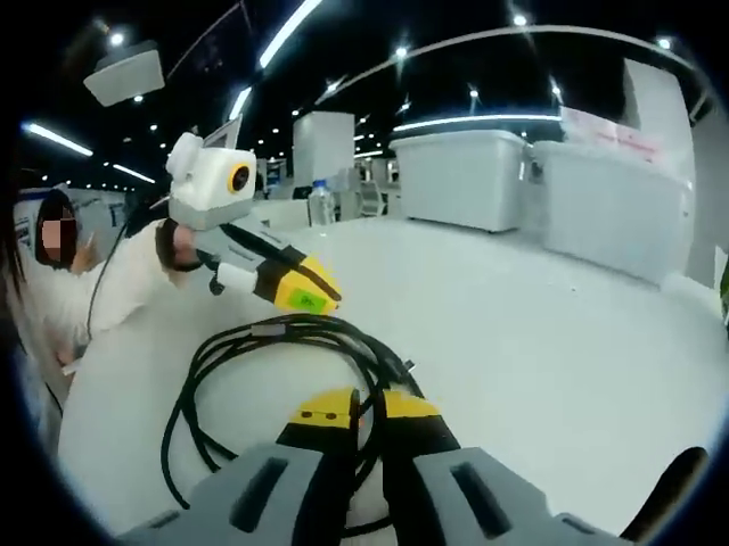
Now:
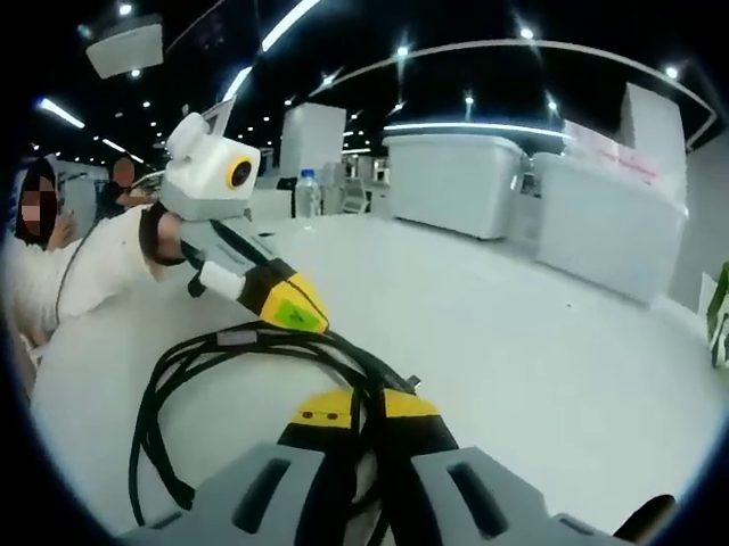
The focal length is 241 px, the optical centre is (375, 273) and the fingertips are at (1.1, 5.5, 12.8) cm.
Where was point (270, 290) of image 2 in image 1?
[280, 280]
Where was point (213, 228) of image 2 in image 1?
[224, 231]
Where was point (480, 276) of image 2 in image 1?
[489, 268]
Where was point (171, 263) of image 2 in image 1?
[189, 268]
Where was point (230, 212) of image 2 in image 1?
[236, 214]
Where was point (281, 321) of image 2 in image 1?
[293, 306]
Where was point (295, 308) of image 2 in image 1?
[305, 294]
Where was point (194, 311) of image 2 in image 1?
[217, 308]
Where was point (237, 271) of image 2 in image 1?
[249, 267]
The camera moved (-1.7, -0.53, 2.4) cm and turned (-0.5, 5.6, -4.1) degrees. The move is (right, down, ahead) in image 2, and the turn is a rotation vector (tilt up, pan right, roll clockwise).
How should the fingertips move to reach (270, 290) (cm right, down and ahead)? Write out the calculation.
Match in image 1: (280, 280)
Lens distortion: too large to triangulate
Depth by eye: about 14.9 cm
Right of the camera: about -7.0 cm
Down from the camera: about 1.1 cm
From the fingertips = (right, down, depth) - fingertips = (-7.0, 1.1, 14.9) - (1.1, 5.5, 12.8) = (-8.1, -4.4, 2.1) cm
Between the fingers? no
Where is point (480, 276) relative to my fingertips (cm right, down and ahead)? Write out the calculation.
Match in image 1: (489, 268)
Lens distortion: too large to triangulate
Depth by eye: about 33.8 cm
Right of the camera: about 15.7 cm
Down from the camera: about 0.5 cm
From the fingertips = (right, down, depth) - fingertips = (15.7, 0.5, 33.8) - (1.1, 5.5, 12.8) = (14.6, -5.0, 21.0) cm
Between the fingers? no
